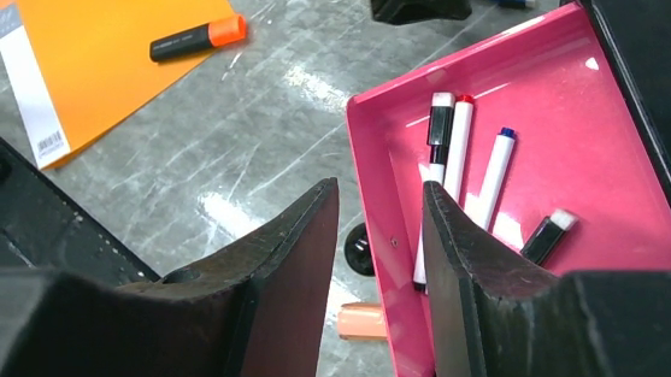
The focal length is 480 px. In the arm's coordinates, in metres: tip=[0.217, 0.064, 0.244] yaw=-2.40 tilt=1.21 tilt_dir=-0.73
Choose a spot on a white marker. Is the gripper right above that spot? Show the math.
White marker: at (504, 141)
Going straight down, the gripper lands at: (465, 249)
Error right in the picture ~ 0.038 m
Error up in the picture ~ 0.046 m
Picture right, in the arm's axes = (cos(yaw), sin(yaw)) = (cos(-2.40), sin(-2.40)) = (-0.737, -0.675)
Picture up, in the arm's axes = (-sin(yaw), cos(yaw)) = (0.675, -0.737)
Move = error right * picture right + error up * picture up = 0.038 * (-0.737, -0.675) + 0.046 * (0.675, -0.737) = (0.003, -0.060) m
Target = tip + move = (0.217, 0.064) + (0.003, -0.060) = (0.220, 0.004) m
Distance to move = sqrt(0.003**2 + (-0.060)**2) = 0.060 m
Lined up (within 0.02 m)? 0.060 >= 0.02, so no
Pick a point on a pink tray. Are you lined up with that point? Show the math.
Pink tray: at (539, 80)
Going straight down, the gripper lands at: (465, 249)
Error right in the picture ~ 0.059 m
Error up in the picture ~ 0.079 m
Picture right, in the arm's axes = (cos(yaw), sin(yaw)) = (cos(-2.40), sin(-2.40)) = (-0.737, -0.675)
Picture up, in the arm's axes = (-sin(yaw), cos(yaw)) = (0.675, -0.737)
Move = error right * picture right + error up * picture up = 0.059 * (-0.737, -0.675) + 0.079 * (0.675, -0.737) = (0.010, -0.098) m
Target = tip + move = (0.217, 0.064) + (0.010, -0.098) = (0.227, -0.034) m
Distance to move = sqrt(0.010**2 + (-0.098)**2) = 0.099 m
Lined up (within 0.02 m)? 0.099 >= 0.02, so no
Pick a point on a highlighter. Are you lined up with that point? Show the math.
Highlighter: at (212, 35)
Going straight down, the gripper lands at: (465, 249)
Error right in the picture ~ -0.236 m
Error up in the picture ~ 0.207 m
Picture right, in the arm's axes = (cos(yaw), sin(yaw)) = (cos(-2.40), sin(-2.40)) = (-0.737, -0.675)
Picture up, in the arm's axes = (-sin(yaw), cos(yaw)) = (0.675, -0.737)
Move = error right * picture right + error up * picture up = -0.236 * (-0.737, -0.675) + 0.207 * (0.675, -0.737) = (0.314, 0.007) m
Target = tip + move = (0.217, 0.064) + (0.314, 0.007) = (0.531, 0.071) m
Distance to move = sqrt(0.314**2 + 0.007**2) = 0.314 m
Lined up (within 0.02 m)? 0.314 >= 0.02, so no
